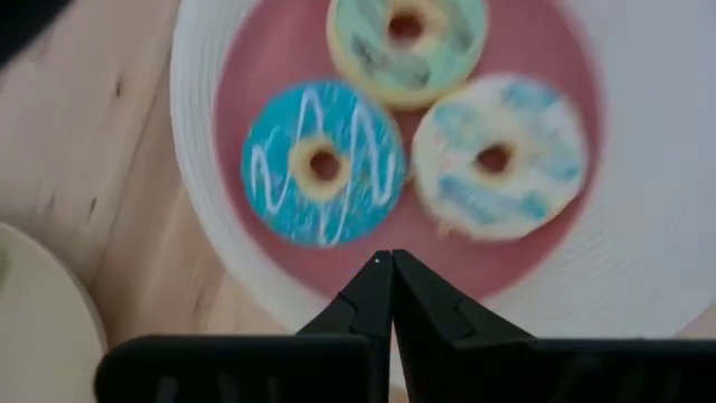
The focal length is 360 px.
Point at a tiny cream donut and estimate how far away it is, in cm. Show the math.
Location: (506, 122)
Edge pixels: (413, 157), (586, 157)
Size in pixels = 586 − 413 = 173 px
Physical size ≈ 8.2 cm
Distance from the camera = focal length × physical size / size in pixels = 360 × 8.2 / 173 = 17.1 cm
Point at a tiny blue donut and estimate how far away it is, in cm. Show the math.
Location: (321, 212)
Edge pixels: (276, 233), (368, 101)
Size in pixels = √((368 − 276)² + (233 − 101)²) = 161 px
Physical size ≈ 8.0 cm
Distance from the camera = focal length × physical size / size in pixels = 360 × 8.0 / 161 = 17.9 cm
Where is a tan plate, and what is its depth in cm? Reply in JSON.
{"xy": [53, 345], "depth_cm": 21.8}
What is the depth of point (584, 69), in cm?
18.0
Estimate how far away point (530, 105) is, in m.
0.17
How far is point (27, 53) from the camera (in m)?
0.23
